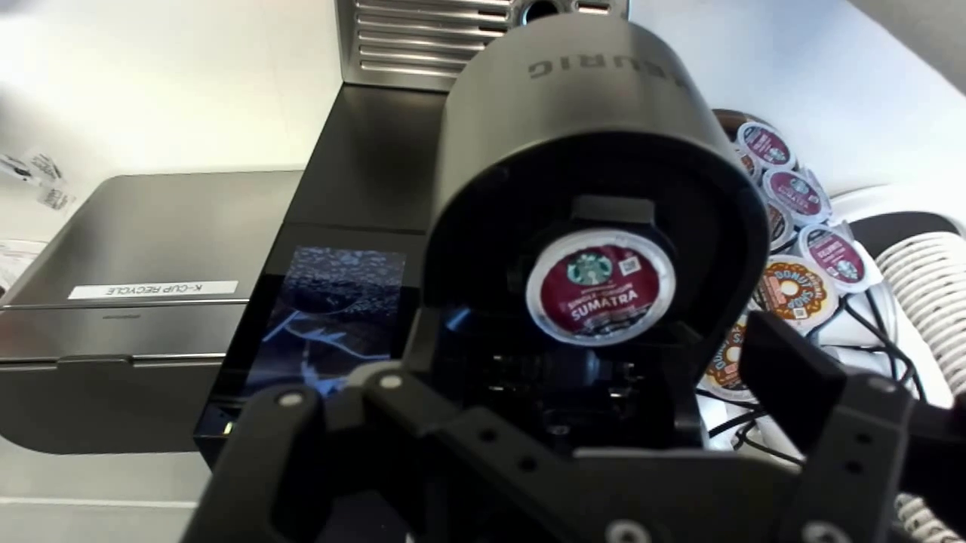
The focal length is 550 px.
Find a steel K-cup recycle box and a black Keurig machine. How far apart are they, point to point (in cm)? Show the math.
Steel K-cup recycle box: at (143, 250), depth ≈ 43.0 cm
Black Keurig machine: at (573, 97), depth ≈ 17.0 cm
Offset in the image plane ≈ 29.6 cm
Depth offset = 43.0 - 17.0 = 26.0 cm
Straight-line distance = √(offset in the image plane² + depth offset²) = √(29.6² + 26.0²) = 39.4 cm
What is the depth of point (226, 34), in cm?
42.3
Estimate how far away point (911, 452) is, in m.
0.113
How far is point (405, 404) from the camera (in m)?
0.107
